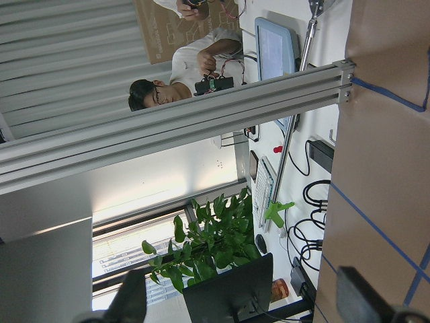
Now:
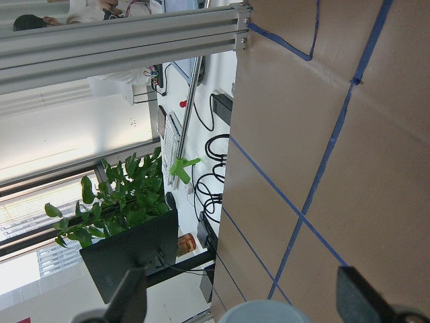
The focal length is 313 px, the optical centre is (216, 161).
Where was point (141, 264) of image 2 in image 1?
[235, 308]
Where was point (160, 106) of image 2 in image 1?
[252, 151]
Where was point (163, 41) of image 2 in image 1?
[272, 102]
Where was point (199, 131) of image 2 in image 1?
[294, 175]
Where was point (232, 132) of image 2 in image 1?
[334, 179]
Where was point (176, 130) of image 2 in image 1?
[269, 174]
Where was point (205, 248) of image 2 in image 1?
[300, 296]
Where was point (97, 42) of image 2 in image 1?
[217, 109]
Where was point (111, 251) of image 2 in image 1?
[209, 292]
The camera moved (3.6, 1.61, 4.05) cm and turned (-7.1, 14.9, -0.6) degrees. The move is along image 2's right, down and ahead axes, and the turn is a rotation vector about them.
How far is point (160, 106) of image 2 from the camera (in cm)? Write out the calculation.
Match in image 1: (252, 151)
Lens distortion: small
Without the rotation = (252, 151) rotated by (7.1, -14.9, 0.6) degrees = (170, 111)
Disparity in x = 170 − 160 = 10 px
Pixels from centre = 170 − 216 = -46 px
Depth = (focal length × move right − pixels from centre × move ahead) ÷ disparity = (313 × 3.6 − (-46) × 4.05) ÷ 10 = (1126.8 − (-186.3)) ÷ 10 = 1313.1 ÷ 10 = 131.3 cm
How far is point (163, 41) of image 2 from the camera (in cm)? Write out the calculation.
Match in image 1: (272, 102)
Lens distortion: small
Without the rotation = (272, 102) rotated by (7.1, -14.9, 0.6) degrees = (191, 62)
Disparity in x = 191 − 163 = 28 px
Pixels from centre = 191 − 216 = -25 px
Depth = (focal length × move right − pixels from centre × move ahead) ÷ disparity = (313 × 3.6 − (-25) × 4.05) ÷ 28 = (1126.8 − (-101.25)) ÷ 28 = 1228.05 ÷ 28 = 43.9 cm
